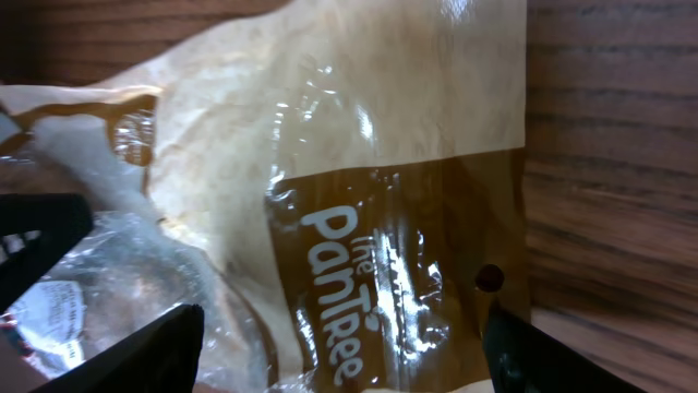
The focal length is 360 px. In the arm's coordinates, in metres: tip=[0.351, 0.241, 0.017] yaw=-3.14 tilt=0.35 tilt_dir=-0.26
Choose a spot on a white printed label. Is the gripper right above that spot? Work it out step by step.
White printed label: pixel (47, 311)
Where the gripper would land: (361, 294)
Gap right in the picture: about -0.131 m
Gap up in the picture: about -0.031 m
Picture right, in the arm's axes = (cos(yaw), sin(yaw)) = (cos(-3.14), sin(-3.14)) = (-1.000, -0.002)
Picture up, in the arm's axes = (-sin(yaw), cos(yaw)) = (0.002, -1.000)
Move = gap right * picture right + gap up * picture up = -0.131 * (-1.000, -0.002) + (-0.031) * (0.002, -1.000) = (0.131, 0.031) m
New position = tip + move = (0.351, 0.241) + (0.131, 0.031) = (0.482, 0.272) m
Distance to move = sqrt(0.131^2 + 0.031^2) = 0.135 m
Lined up (within 0.02 m)? 0.135 >= 0.02, so no
